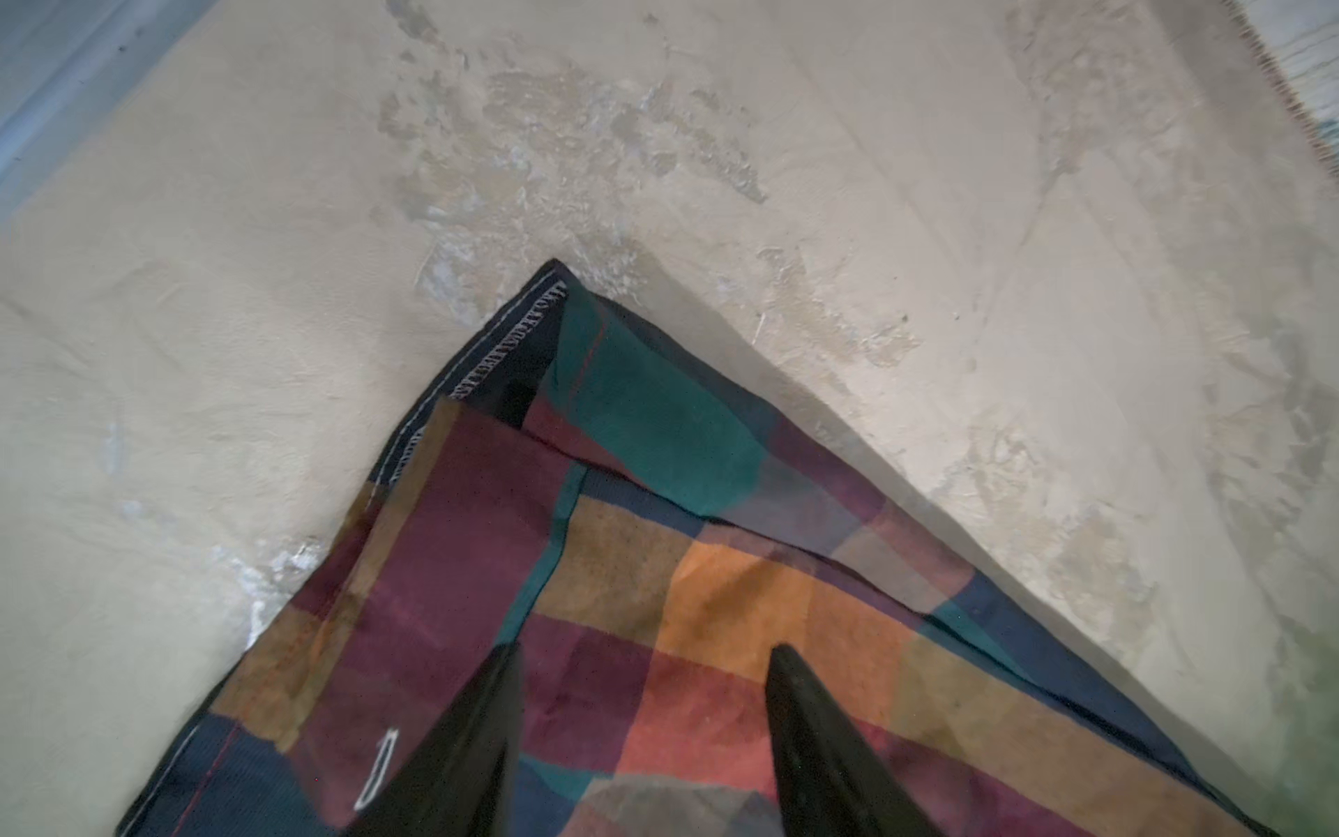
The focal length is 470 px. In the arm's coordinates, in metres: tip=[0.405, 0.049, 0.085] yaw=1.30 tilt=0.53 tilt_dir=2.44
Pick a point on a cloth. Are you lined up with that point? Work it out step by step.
Cloth: pixel (597, 507)
Spot straight below the gripper: (596, 574)
Offset right in the image ≈ 0.000 m
Offset up in the image ≈ 0.021 m
Image right, in the arm's axes = (cos(yaw), sin(yaw)) = (cos(1.30), sin(1.30)) = (0.267, 0.964)
Image up, in the arm's axes = (-sin(yaw), cos(yaw)) = (-0.964, 0.267)
Move = offset right × image right + offset up × image up = 0.000 × (0.267, 0.964) + 0.021 × (-0.964, 0.267) = (-0.020, 0.006) m
Target = tip + move = (0.405, 0.049) + (-0.020, 0.006) = (0.385, 0.055) m
Distance to move = √((-0.020)² + 0.006²) = 0.021 m
Lined up (within 0.02 m)? 0.021 ≥ 0.02, so no
